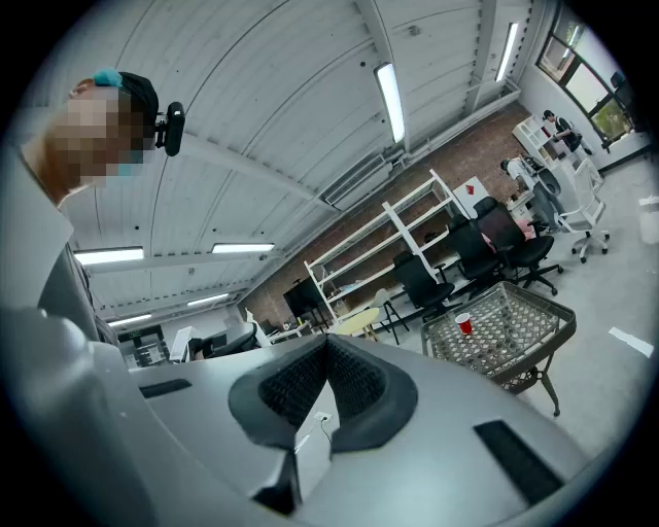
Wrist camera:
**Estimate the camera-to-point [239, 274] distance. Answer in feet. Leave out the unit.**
14.2

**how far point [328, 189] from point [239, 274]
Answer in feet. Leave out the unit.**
11.7

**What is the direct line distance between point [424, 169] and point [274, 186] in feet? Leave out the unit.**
9.5

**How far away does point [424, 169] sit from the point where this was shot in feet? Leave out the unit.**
8.6

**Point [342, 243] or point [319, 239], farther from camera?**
point [319, 239]

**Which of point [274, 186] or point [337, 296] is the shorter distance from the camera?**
point [274, 186]

